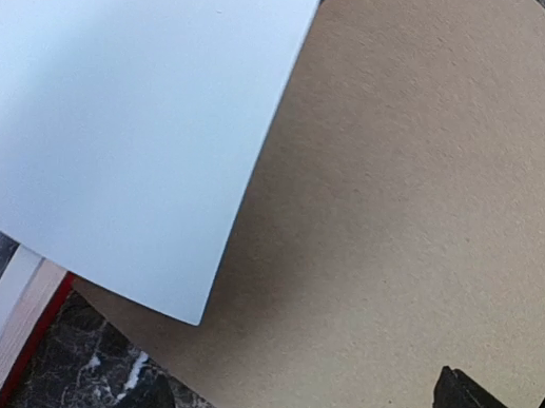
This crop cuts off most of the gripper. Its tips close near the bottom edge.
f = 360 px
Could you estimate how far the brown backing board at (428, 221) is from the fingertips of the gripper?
Approx. 14.0 cm
